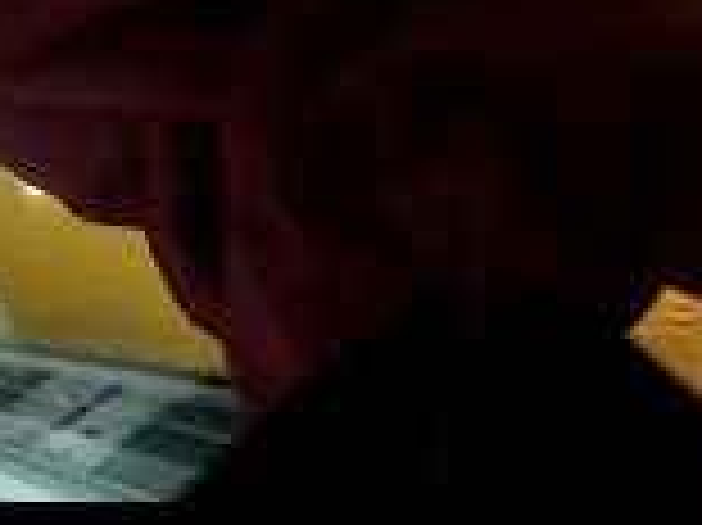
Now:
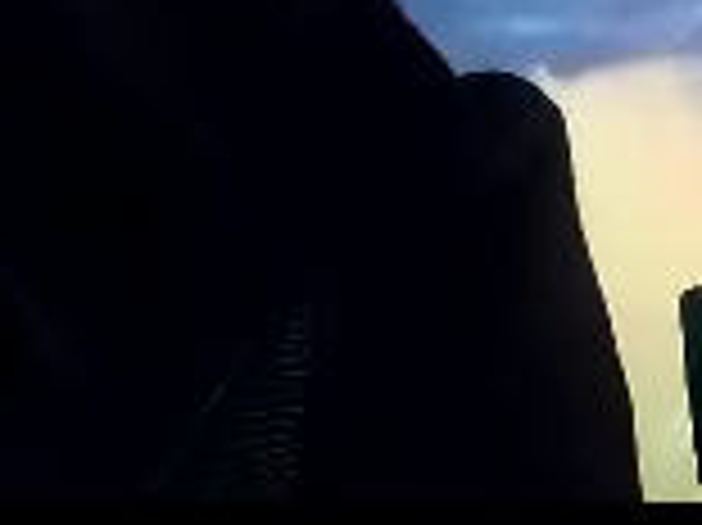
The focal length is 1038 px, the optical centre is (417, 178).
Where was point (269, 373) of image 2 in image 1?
on the gripper
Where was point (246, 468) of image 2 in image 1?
on the gripper
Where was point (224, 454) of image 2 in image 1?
on the gripper
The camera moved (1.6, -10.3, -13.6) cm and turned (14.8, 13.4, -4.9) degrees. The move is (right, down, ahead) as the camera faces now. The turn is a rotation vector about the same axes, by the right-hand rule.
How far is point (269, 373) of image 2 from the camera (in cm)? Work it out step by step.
Match in image 1: it moves with the camera, so can't triangulate
Depth by eye ≈ 14.6 cm
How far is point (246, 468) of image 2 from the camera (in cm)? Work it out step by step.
Match in image 1: it moves with the camera, so can't triangulate
Depth by eye ≈ 13.9 cm
